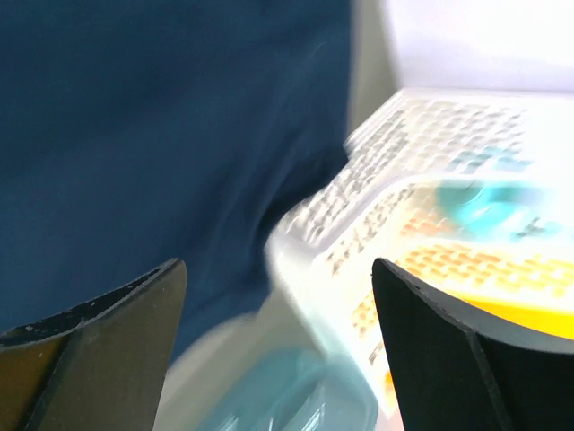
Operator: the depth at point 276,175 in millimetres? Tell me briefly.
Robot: 321 mm from the camera.
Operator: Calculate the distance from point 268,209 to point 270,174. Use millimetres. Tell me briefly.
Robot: About 32 mm.
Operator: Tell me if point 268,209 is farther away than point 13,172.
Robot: yes
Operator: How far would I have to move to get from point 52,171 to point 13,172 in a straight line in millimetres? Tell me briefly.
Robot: roughly 19 mm
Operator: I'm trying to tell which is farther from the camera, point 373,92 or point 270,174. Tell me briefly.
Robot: Looks like point 373,92.
